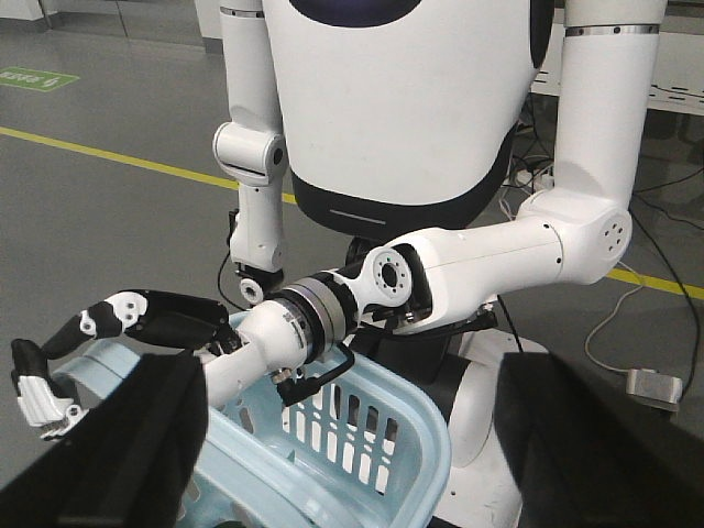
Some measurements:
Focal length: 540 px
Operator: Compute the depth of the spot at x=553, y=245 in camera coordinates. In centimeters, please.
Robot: 53.8 cm
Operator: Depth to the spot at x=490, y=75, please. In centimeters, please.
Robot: 53.8 cm
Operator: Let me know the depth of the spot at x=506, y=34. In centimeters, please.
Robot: 51.9 cm
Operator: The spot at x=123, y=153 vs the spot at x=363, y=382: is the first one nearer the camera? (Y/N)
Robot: N
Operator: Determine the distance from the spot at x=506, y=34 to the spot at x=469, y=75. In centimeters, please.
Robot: 4.9 cm
